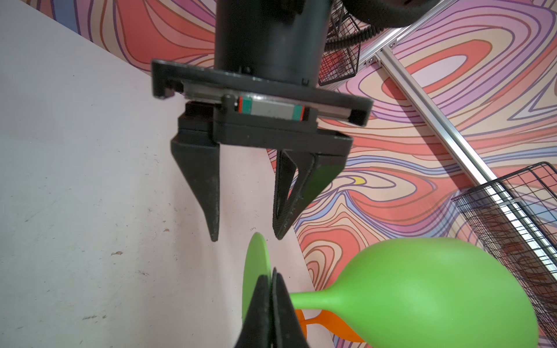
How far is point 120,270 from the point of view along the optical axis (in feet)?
0.708

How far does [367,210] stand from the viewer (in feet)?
1.811

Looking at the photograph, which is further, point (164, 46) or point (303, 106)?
point (164, 46)

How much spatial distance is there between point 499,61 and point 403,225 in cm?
42.5

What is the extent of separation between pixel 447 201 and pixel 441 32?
42.8cm

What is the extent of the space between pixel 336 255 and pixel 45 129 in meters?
0.633

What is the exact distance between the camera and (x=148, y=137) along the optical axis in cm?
32.9

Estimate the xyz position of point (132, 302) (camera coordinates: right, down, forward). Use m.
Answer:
(-0.146, 0.131, 0.211)

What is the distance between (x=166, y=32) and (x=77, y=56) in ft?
0.570

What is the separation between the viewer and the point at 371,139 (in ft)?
1.904

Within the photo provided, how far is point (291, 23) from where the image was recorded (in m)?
0.079

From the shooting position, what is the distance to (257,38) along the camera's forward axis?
0.080 meters

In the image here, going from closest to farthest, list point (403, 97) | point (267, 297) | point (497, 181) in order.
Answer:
point (267, 297) → point (497, 181) → point (403, 97)

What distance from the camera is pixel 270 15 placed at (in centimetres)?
7.7

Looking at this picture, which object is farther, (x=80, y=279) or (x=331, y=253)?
(x=331, y=253)

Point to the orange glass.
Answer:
[340,331]

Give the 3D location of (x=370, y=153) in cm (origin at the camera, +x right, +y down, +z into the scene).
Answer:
(30.5, -5.5, 57.6)

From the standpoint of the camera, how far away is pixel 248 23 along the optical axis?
0.258 ft
